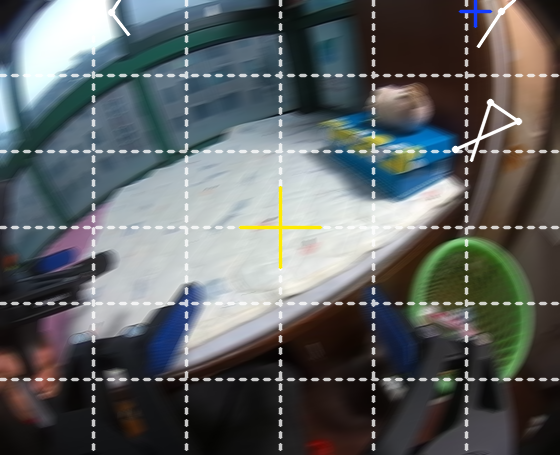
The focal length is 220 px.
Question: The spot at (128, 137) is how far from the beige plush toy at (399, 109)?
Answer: 863mm

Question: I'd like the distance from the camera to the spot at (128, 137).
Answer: 619mm

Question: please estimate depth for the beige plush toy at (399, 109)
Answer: 262mm

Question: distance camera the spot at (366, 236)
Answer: 275mm

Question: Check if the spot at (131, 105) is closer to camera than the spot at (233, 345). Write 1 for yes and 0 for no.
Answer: 0

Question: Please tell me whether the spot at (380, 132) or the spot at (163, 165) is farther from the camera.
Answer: the spot at (163, 165)

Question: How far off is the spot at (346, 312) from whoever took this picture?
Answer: 305mm

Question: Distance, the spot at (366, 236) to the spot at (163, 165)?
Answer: 774mm

